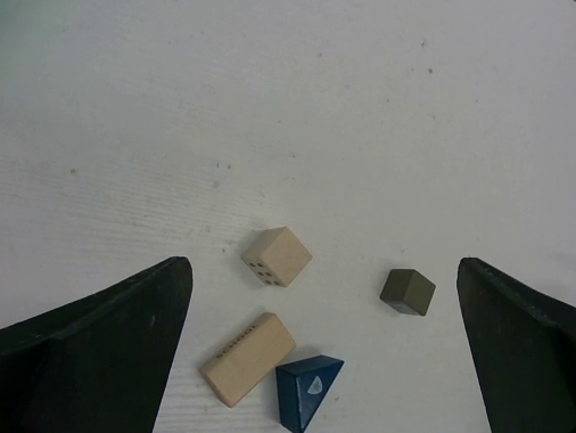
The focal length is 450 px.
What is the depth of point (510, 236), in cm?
48.6
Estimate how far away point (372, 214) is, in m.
0.379
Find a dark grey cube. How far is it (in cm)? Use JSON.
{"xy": [408, 292], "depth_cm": 35.6}
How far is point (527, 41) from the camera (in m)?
0.545
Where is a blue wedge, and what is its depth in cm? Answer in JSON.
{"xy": [309, 391], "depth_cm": 29.6}
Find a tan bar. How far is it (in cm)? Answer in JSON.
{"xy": [246, 358], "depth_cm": 29.0}
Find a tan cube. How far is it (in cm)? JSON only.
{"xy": [278, 255], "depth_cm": 29.4}
